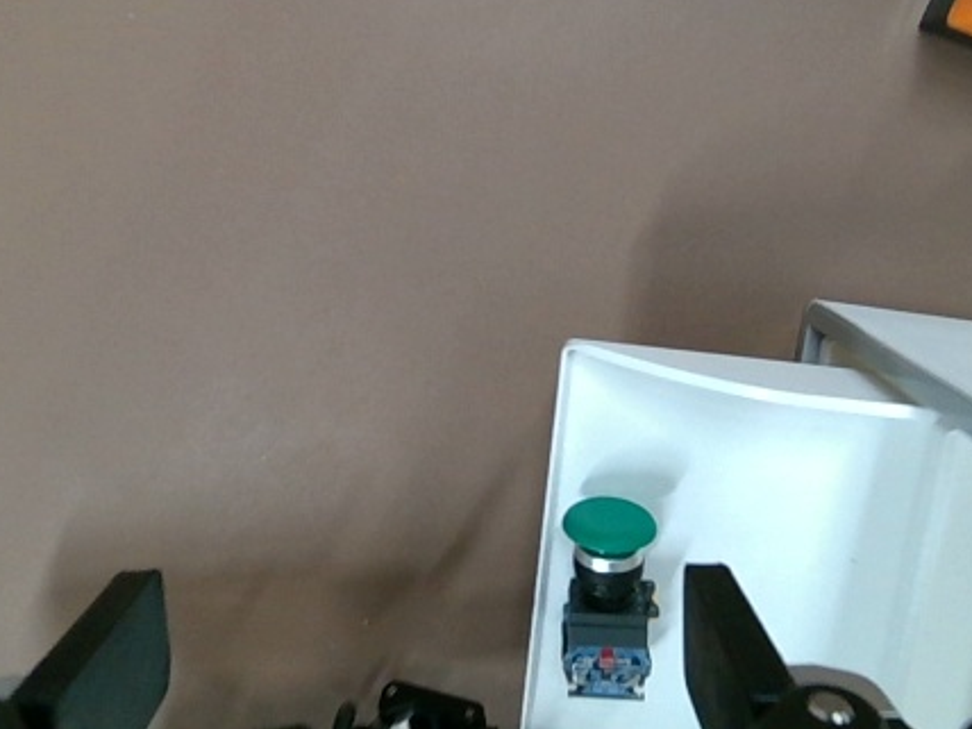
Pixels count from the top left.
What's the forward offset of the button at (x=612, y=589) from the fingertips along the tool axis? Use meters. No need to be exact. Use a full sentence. The button at (x=612, y=589) lies ahead of the gripper tips, along the gripper axis, by 0.18 meters.
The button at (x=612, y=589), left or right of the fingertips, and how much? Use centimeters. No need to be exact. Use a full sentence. The side offset from the fingertips to the button at (x=612, y=589) works out to 7 centimeters to the right.
